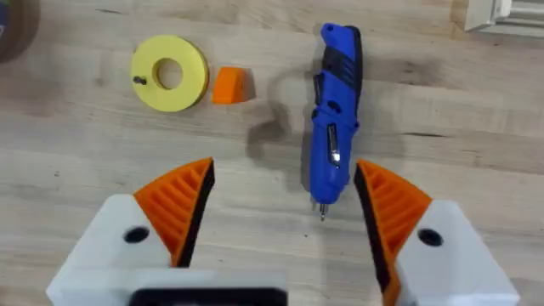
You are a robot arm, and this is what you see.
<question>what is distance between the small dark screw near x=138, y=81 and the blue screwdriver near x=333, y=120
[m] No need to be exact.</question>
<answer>I'd say 0.23m.</answer>
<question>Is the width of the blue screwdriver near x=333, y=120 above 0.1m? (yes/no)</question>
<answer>no</answer>
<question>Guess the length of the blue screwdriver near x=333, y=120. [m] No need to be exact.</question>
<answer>Roughly 0.20m.</answer>
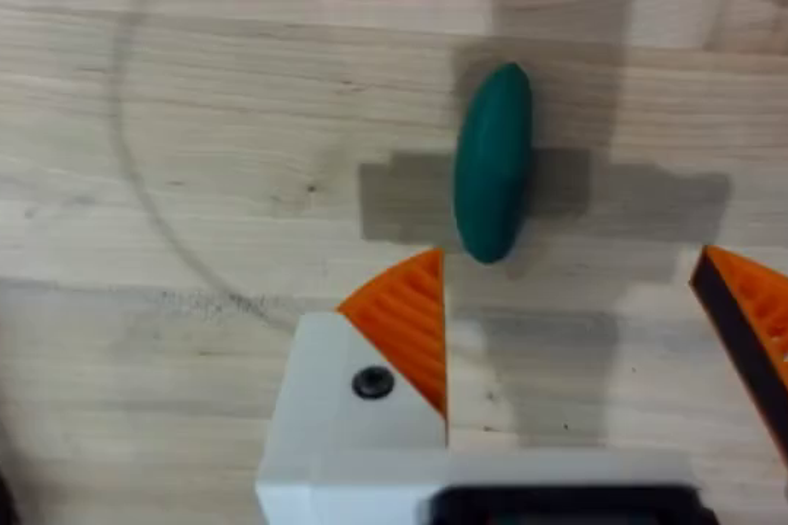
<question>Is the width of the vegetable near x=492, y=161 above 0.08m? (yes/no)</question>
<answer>no</answer>
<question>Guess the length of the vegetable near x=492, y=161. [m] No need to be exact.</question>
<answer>Roughly 0.09m.</answer>
